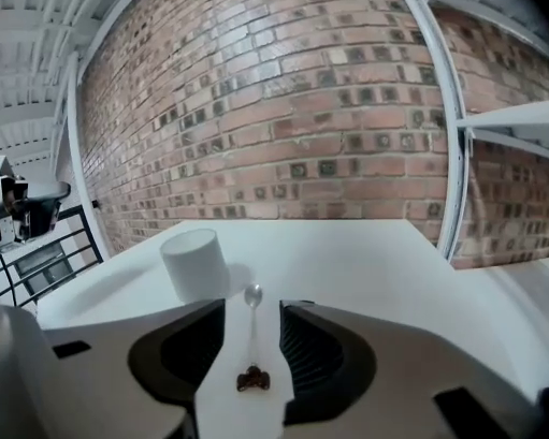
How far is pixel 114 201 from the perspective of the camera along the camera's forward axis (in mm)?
884

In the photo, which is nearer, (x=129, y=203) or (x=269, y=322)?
(x=269, y=322)

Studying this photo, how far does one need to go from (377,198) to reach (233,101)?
1.688 ft

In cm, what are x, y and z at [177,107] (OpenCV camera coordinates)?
(-36.5, -44.8, 49.2)

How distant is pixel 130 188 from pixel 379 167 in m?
1.21

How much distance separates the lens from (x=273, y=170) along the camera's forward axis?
48.0 centimetres

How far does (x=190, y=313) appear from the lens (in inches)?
2.71

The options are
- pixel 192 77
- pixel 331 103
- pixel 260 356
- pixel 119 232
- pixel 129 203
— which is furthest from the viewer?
pixel 119 232

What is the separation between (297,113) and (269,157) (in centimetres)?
14.8

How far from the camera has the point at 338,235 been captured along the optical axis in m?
0.38

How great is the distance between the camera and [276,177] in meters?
0.48

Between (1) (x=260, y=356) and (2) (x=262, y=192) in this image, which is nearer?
(1) (x=260, y=356)

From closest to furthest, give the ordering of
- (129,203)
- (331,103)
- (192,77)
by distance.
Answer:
(331,103) → (192,77) → (129,203)

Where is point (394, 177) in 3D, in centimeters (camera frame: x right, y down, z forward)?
(32.5, -11.1, 38.7)

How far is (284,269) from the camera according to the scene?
276mm

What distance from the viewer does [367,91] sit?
0.33 metres

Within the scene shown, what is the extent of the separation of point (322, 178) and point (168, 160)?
2.056ft

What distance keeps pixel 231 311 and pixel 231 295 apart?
0.03 meters

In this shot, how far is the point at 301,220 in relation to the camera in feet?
1.62

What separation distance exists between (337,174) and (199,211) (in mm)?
533

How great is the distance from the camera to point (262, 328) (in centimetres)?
16.7

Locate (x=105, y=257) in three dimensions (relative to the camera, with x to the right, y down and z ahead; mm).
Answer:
(-1579, 362, 1020)

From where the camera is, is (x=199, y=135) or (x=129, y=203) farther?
(x=129, y=203)
